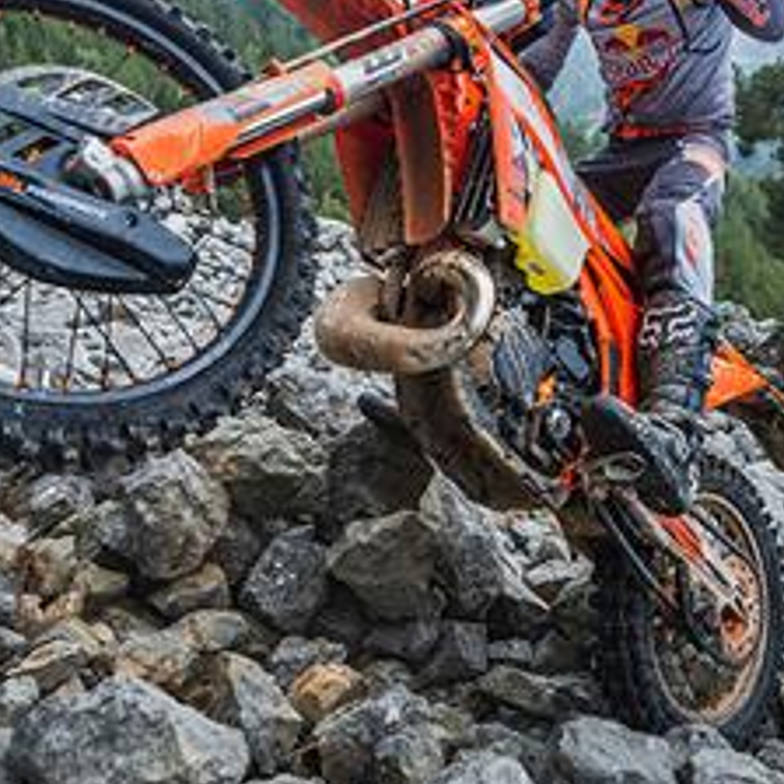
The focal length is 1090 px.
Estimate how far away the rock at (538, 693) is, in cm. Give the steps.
Edge pixels: (476, 686), (601, 705)
Physical span ≈ 40.1 cm
Span in pixels = sqrt((601 - 476)^2 + (705 - 686)^2) = 126 px
Depth = focal length * physical span / span in pixels = 1090 * 40.1 / 126 = 346.9 cm
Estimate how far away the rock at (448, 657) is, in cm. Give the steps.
Edge pixels: (421, 666), (487, 665)
Physical span ≈ 21.7 cm
Span in pixels = sqrt((487 - 421)^2 + (666 - 665)^2) = 66 px
Depth = focal length * physical span / span in pixels = 1090 * 21.7 / 66 = 358.4 cm
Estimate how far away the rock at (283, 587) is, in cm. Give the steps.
Edge pixels: (310, 530), (255, 617)
Physical span ≈ 33.2 cm
Span in pixels = sqrt((310 - 255)^2 + (617 - 530)^2) = 103 px
Depth = focal length * physical span / span in pixels = 1090 * 33.2 / 103 = 351.3 cm
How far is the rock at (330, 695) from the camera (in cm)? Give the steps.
Edge pixels: (294, 709), (357, 670)
Physical span ≈ 20.8 cm
Span in pixels = sqrt((357 - 294)^2 + (709 - 670)^2) = 74 px
Depth = focal length * physical span / span in pixels = 1090 * 20.8 / 74 = 306.4 cm
